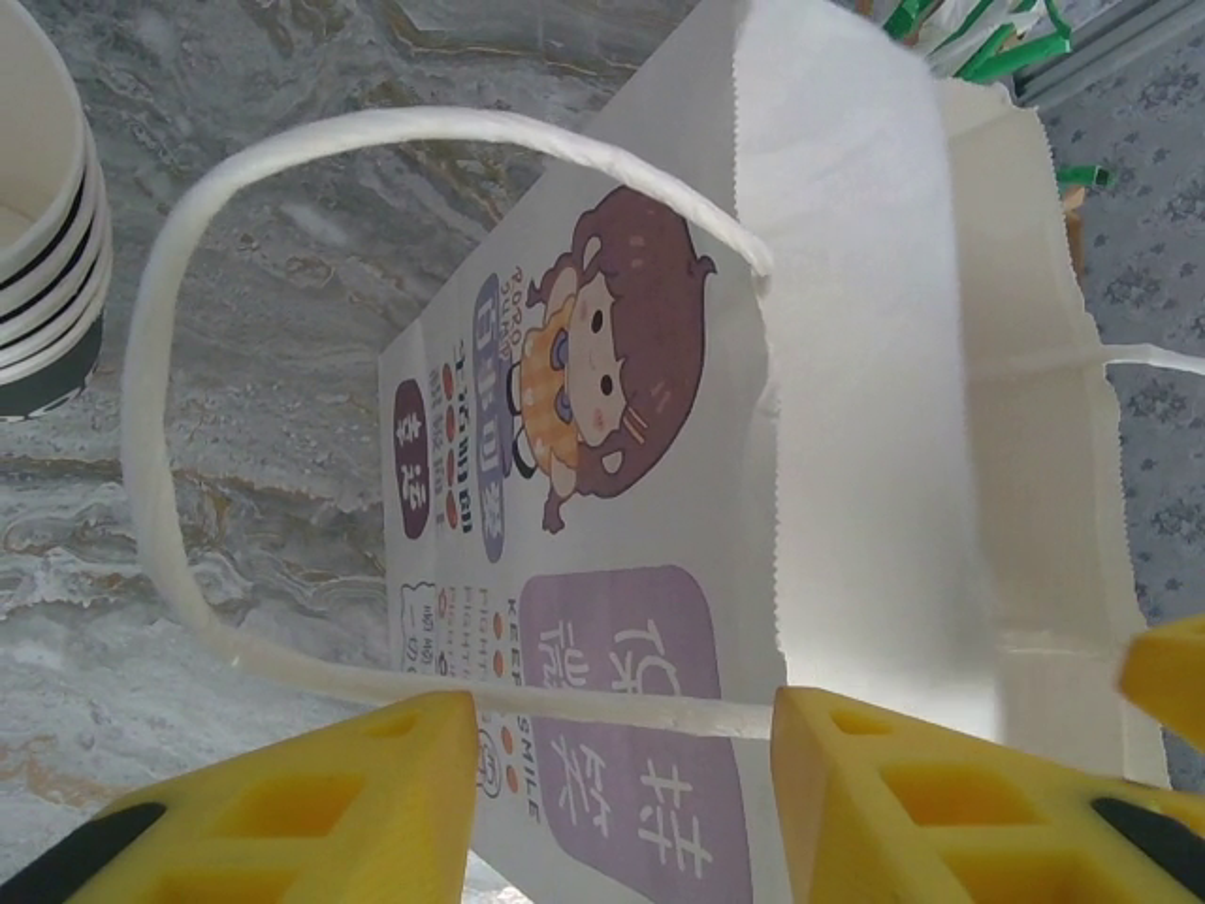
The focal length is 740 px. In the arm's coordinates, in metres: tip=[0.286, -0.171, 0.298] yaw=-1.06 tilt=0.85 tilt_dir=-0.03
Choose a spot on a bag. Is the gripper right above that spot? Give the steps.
Bag: pixel (680, 437)
Where the gripper would land: (306, 665)
Gap right in the image ≈ 0.033 m
Gap up in the image ≈ 0.050 m
Image right, in the arm's axes = (cos(yaw), sin(yaw)) = (cos(-1.06), sin(-1.06)) = (0.489, -0.872)
Image up, in the arm's axes = (-sin(yaw), cos(yaw)) = (0.872, 0.489)
Move = gap right × image right + gap up × image up = 0.033 × (0.489, -0.872) + 0.050 × (0.872, 0.489) = (0.060, -0.004) m
New position = tip + move = (0.286, -0.171) + (0.060, -0.004) = (0.346, -0.175) m
Length of the move = √(0.060² + (-0.004)²) = 0.060 m
Lined up (within 0.02 m)? 0.060 ≥ 0.02, so no
